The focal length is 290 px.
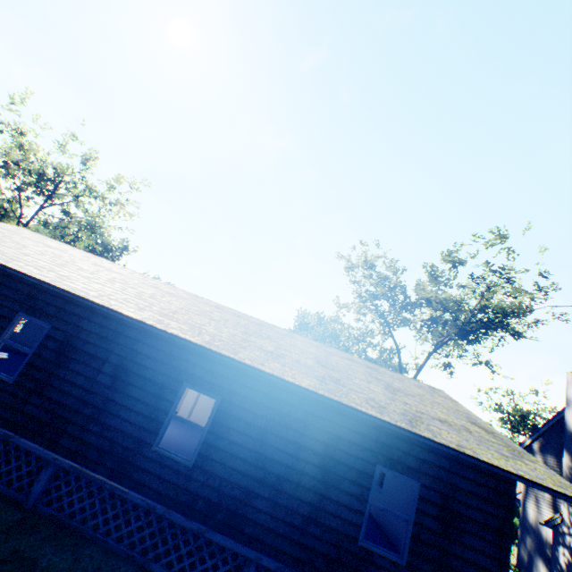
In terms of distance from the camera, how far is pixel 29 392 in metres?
7.07

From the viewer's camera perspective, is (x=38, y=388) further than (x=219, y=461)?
Yes

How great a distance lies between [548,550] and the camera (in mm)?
16547

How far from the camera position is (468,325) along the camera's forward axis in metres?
25.3

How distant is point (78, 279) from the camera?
8016 mm

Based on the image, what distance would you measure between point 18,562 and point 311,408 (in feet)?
19.5

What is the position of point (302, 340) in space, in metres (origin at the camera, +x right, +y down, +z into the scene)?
(0.67, 2.22, 11.53)

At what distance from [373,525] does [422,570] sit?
20.0 feet

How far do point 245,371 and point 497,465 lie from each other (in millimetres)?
5593

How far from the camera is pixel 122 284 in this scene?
9.55 metres

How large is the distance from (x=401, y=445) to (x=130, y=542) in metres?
6.61

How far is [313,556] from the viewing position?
19.9 feet

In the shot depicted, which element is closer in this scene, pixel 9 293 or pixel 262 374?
pixel 262 374

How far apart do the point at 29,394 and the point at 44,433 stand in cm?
105

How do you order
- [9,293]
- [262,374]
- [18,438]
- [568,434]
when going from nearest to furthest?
[262,374], [18,438], [9,293], [568,434]

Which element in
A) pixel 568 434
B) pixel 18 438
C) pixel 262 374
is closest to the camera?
pixel 262 374

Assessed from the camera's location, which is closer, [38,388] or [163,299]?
[38,388]

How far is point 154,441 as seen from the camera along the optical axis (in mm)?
6750

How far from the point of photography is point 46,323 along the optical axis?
767cm

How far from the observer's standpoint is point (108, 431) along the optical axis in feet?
22.3

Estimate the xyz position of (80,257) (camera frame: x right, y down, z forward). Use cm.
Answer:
(-848, -116, 1183)

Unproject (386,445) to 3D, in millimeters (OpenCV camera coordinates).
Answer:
(2391, 3794, 6801)

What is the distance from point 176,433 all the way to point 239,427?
7470 millimetres
